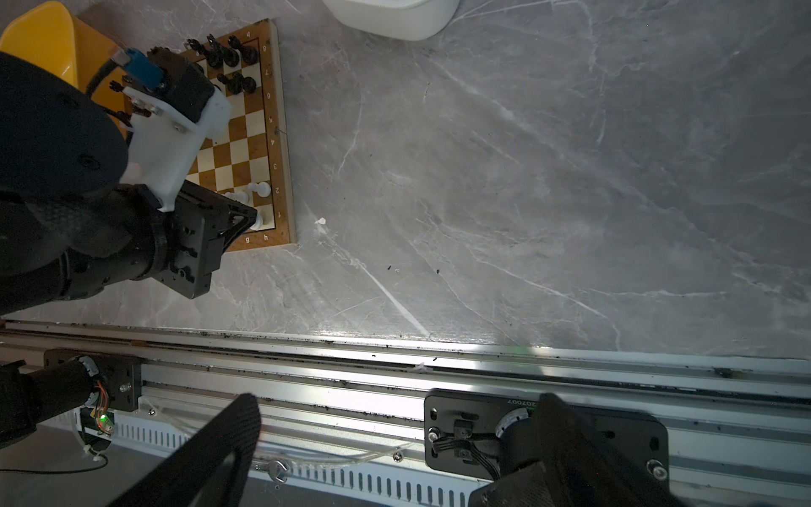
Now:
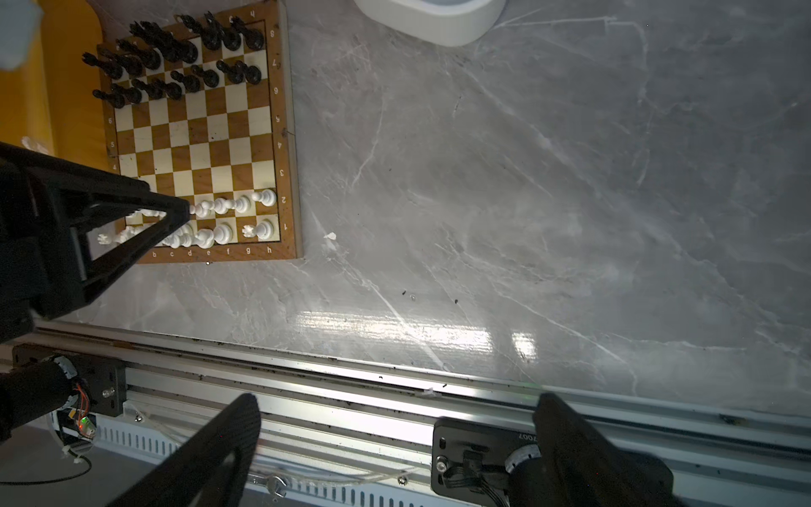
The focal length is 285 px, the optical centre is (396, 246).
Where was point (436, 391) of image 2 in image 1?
[427, 365]
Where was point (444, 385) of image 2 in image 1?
[434, 359]
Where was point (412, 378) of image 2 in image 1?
[404, 355]
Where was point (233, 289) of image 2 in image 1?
[235, 280]
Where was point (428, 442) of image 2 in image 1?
[421, 417]
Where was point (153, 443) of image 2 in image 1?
[165, 436]
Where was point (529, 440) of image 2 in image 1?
[518, 405]
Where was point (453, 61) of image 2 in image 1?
[421, 53]
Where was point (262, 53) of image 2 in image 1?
[257, 66]
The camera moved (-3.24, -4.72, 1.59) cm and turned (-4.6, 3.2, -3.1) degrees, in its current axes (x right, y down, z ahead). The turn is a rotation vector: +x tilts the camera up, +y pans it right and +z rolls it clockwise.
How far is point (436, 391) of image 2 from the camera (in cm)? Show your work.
Same point in image 1: (427, 365)
Lens distortion: small, but non-square pixels can throw off triangulation
Depth ≈ 29.4 cm
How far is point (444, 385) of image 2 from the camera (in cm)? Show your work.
Same point in image 1: (434, 359)
Lens distortion: small
Without the rotation = (434, 359) rotated by (4.6, -3.2, 3.1) degrees = (412, 334)
Parallax in y = 334 - 385 = -51 px
Pixels from centre = 334 - 246 = 88 px
Depth = (focal length × move down - pixels from centre × move ahead) / parallax = (285 × (-4.72) - 88 × 1.59) / (-51) = (-1345.2 - 139.92) / (-51) = -1485.12 / (-51) = 29.1 cm
